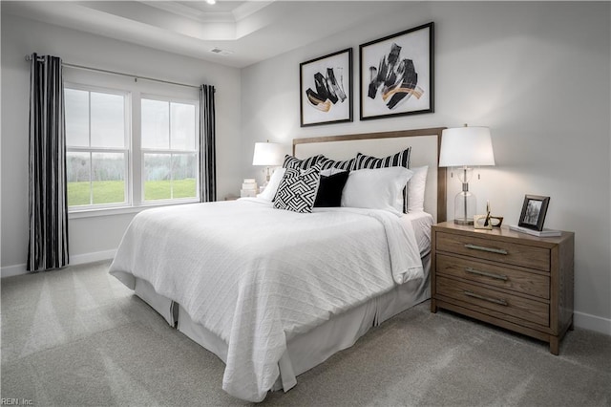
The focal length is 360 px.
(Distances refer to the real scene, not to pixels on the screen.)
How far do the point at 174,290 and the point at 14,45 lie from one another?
125 inches

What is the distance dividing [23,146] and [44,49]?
1022 mm

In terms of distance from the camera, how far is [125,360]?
200cm

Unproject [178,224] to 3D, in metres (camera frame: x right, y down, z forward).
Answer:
(-0.85, 0.14, 2.40)

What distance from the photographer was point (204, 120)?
4824 mm

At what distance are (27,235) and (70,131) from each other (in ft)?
3.87

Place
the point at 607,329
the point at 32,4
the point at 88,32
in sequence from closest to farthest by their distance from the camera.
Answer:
the point at 607,329 → the point at 32,4 → the point at 88,32

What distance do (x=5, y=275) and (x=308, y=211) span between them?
10.2ft

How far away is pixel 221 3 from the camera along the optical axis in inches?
145

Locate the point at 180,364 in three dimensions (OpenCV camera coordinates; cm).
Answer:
(-68, 88, 197)

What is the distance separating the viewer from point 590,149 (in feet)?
7.69

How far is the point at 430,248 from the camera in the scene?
9.61ft

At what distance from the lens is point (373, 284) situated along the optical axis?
221cm

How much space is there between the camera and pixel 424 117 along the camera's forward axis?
10.5ft

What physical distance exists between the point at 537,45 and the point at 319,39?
229 centimetres

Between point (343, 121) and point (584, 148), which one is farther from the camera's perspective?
point (343, 121)

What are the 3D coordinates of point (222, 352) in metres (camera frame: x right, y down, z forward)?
(-0.45, 0.81, 1.95)

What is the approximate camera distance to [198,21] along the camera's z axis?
13.0ft

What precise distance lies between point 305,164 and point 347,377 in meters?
2.31

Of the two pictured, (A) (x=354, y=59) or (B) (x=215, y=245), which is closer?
(B) (x=215, y=245)

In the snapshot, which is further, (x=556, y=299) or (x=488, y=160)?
(x=488, y=160)

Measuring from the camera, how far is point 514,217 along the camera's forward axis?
2.71 metres

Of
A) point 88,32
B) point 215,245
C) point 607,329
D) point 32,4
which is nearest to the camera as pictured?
point 215,245
